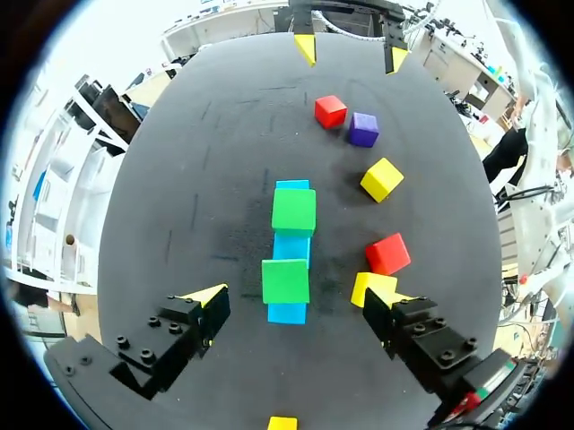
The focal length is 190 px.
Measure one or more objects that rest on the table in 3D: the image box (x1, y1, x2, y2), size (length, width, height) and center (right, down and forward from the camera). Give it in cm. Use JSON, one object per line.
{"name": "yellow cube", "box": [361, 158, 404, 202], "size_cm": [3.3, 3.1, 3.1], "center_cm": [9.9, -3.6, 18.2]}
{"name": "purple cube", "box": [350, 113, 378, 148], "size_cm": [3.2, 3.2, 3.1], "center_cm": [9.1, -10.5, 20.5]}

